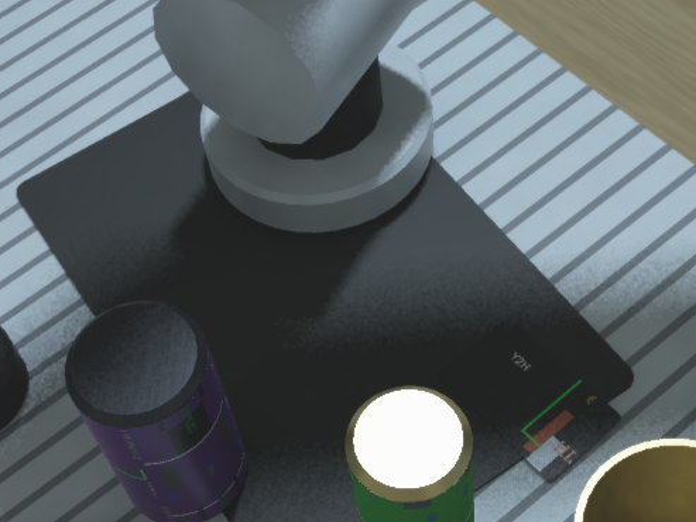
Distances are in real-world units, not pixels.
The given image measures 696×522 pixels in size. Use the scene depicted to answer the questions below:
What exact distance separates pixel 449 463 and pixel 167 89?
403mm

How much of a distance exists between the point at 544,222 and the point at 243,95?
0.637ft

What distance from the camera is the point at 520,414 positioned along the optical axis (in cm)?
66.8

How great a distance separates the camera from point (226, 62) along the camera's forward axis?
0.657 metres

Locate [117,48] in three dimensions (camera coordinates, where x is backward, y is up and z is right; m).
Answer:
(-0.851, 0.143, -0.155)

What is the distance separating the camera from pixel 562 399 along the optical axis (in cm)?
67.0

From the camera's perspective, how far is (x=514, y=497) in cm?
64.5

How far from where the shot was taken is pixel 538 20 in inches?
76.79

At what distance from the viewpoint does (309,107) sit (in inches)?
25.48

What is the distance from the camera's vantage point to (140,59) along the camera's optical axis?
843 millimetres

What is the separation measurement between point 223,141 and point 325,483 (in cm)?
21.7

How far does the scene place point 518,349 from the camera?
690 millimetres

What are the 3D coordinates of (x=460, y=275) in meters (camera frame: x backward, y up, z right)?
(-0.721, -0.008, 0.064)

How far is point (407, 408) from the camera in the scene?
0.526 m

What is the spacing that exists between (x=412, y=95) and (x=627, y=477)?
0.286 meters

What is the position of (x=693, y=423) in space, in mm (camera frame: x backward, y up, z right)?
(-659, -85, 180)

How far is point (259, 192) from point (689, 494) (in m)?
0.294
